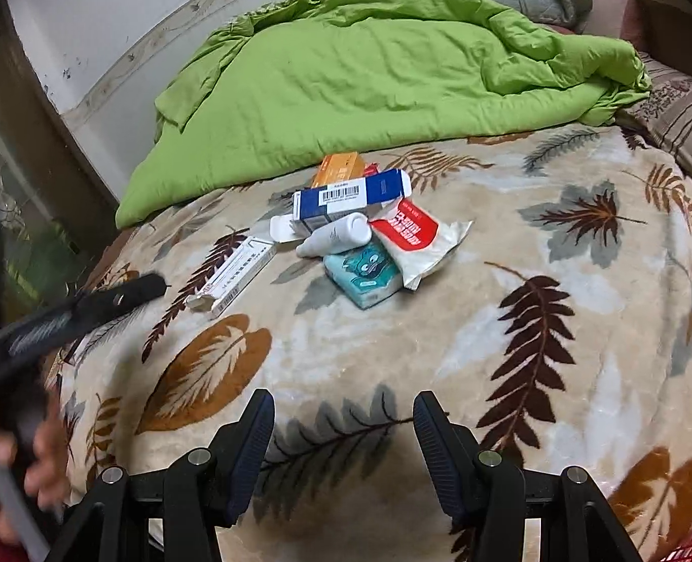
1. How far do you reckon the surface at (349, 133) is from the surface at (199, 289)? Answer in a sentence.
A string stretched from the surface at (349, 133) to the surface at (199, 289) would measure 34.7 centimeters.
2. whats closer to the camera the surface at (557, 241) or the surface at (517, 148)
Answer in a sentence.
Between the surface at (557, 241) and the surface at (517, 148), the one more in the foreground is the surface at (557, 241).
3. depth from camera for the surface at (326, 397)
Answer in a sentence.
The camera sees the surface at (326, 397) at a depth of 20.1 centimeters.
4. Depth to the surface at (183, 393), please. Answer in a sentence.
Relative to the camera, the surface at (183, 393) sits at a depth of 24.3 centimeters.
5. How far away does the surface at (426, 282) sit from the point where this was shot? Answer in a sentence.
The surface at (426, 282) lies at roughly 25.2 centimeters from the camera.
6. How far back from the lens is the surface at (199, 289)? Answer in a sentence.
The distance between the lens and the surface at (199, 289) is 36.5 centimeters.
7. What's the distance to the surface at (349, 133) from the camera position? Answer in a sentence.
Along the camera's viewing axis, the surface at (349, 133) is 49.1 centimeters out.
